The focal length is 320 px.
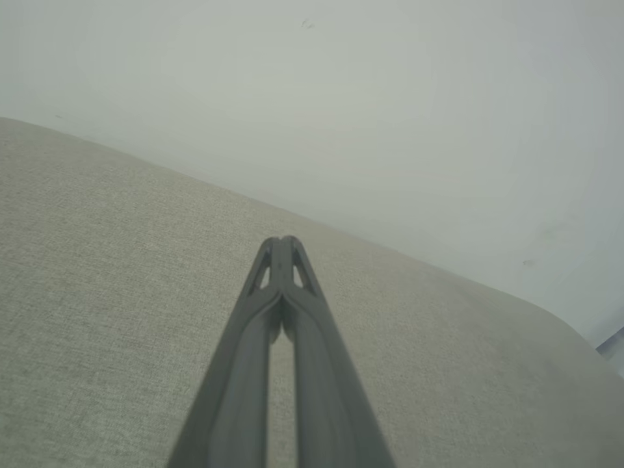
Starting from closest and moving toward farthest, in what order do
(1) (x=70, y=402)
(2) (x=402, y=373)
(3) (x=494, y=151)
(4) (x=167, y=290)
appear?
1. (1) (x=70, y=402)
2. (4) (x=167, y=290)
3. (2) (x=402, y=373)
4. (3) (x=494, y=151)

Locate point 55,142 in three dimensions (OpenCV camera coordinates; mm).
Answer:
(-326, -117, 377)

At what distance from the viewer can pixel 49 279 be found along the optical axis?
0.702ft

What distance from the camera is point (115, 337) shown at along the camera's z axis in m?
0.204

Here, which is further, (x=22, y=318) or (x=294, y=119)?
(x=294, y=119)

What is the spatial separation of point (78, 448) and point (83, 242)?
0.526ft

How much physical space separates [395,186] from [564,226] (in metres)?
0.453

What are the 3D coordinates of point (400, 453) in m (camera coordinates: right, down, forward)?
(0.063, 0.158, 0.235)

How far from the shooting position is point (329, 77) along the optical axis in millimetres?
572

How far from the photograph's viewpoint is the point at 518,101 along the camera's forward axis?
0.625 m

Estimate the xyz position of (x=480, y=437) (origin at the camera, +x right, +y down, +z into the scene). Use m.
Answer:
(0.142, 0.172, 0.276)

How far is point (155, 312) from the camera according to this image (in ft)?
0.760

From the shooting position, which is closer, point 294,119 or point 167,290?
point 167,290

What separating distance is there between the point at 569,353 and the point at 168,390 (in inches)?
22.39

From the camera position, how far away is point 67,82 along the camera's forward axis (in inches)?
21.20

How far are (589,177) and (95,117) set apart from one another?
3.447 ft

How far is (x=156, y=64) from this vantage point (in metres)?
0.536

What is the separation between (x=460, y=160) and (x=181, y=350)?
65.5 cm

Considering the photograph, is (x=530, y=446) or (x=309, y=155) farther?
(x=309, y=155)

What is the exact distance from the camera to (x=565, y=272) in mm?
878

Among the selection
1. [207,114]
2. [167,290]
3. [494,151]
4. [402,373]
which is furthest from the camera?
[494,151]

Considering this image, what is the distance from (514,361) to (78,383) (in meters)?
0.442

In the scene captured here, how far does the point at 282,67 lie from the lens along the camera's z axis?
1.826 feet
